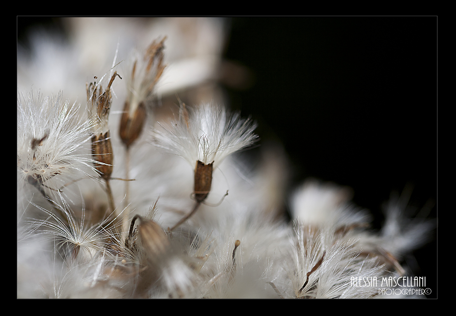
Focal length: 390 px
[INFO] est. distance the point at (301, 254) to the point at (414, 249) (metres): 0.026
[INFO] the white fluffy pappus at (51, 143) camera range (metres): 0.042
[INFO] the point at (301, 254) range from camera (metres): 0.046
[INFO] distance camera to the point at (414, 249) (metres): 0.062
